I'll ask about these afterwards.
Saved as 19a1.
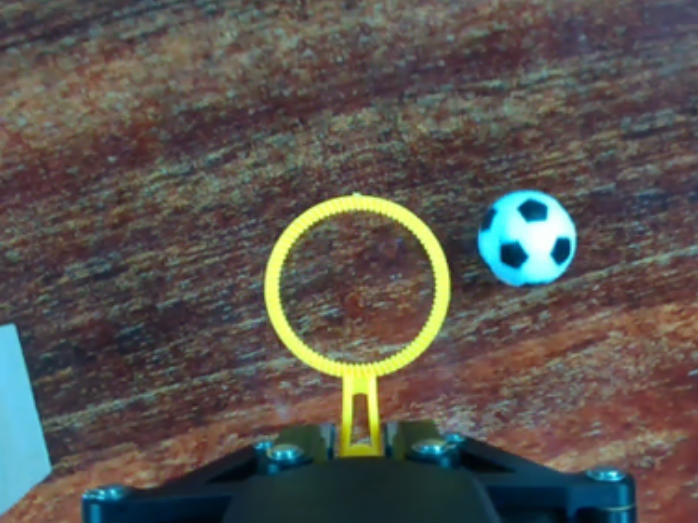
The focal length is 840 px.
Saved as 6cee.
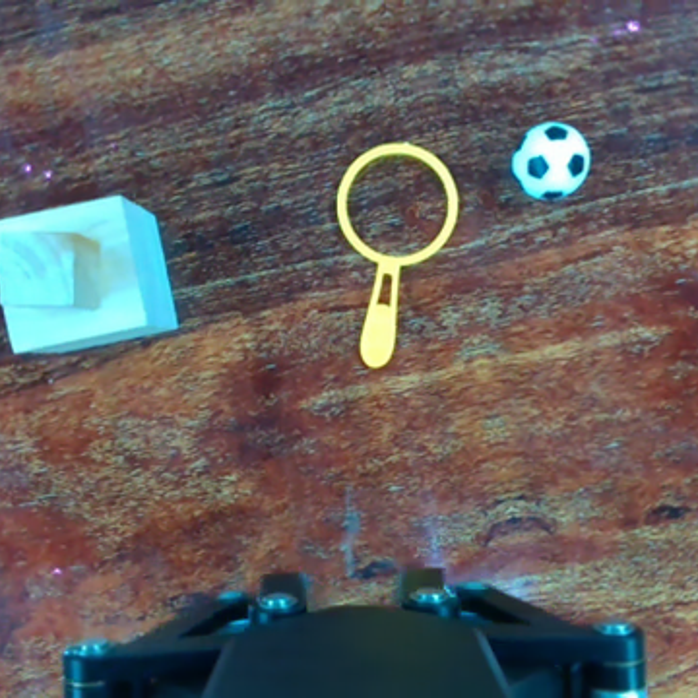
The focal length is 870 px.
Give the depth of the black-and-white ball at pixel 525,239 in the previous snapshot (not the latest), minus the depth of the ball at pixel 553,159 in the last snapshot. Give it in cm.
-9.5cm
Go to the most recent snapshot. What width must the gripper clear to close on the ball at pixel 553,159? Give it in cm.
3.2cm
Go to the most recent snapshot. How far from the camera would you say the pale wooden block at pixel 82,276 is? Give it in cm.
35.1cm
